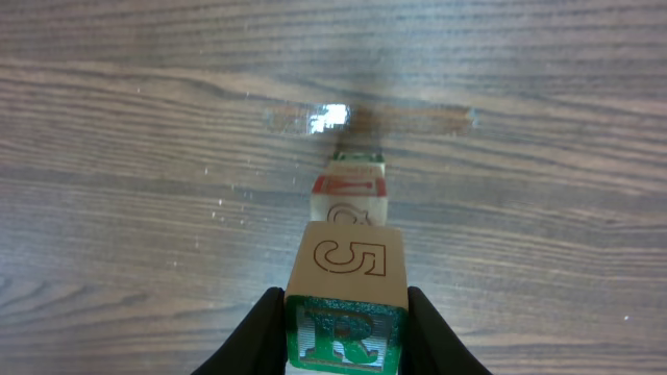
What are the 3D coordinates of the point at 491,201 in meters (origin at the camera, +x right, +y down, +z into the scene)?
(0.100, 0.008, 0.216)

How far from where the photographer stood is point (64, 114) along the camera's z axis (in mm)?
221

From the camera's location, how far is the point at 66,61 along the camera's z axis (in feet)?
0.695

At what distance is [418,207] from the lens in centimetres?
22.1

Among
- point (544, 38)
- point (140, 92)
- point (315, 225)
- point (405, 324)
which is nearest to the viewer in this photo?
point (405, 324)

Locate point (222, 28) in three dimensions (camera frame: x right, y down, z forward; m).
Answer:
(-0.067, -0.095, 0.200)

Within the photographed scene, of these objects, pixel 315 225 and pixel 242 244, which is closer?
pixel 315 225

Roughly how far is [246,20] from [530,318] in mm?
272

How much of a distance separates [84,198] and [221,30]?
154mm

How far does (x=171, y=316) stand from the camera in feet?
0.852

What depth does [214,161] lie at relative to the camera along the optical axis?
223 mm

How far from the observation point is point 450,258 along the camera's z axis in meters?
0.229

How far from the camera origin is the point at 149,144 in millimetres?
223

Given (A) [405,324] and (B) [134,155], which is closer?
(A) [405,324]

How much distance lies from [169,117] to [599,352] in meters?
0.340

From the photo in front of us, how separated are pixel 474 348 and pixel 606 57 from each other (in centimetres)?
20.6

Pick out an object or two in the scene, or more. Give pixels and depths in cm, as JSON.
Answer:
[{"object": "tower", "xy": [347, 259], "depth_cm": 9.1}]

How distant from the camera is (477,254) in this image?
0.227 m
